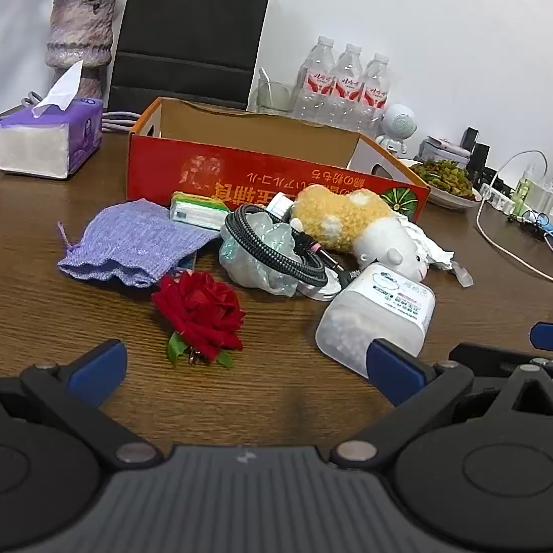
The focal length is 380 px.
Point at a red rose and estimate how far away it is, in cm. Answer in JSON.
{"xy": [202, 308], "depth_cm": 21.6}
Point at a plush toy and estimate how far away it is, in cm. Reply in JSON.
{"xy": [360, 224], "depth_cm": 33.9}
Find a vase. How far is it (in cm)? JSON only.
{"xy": [82, 18], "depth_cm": 54.3}
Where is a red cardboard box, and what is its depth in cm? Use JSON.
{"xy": [239, 157], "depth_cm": 35.8}
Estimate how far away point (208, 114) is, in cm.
55.1
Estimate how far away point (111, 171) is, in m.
0.439
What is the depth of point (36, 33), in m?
0.639
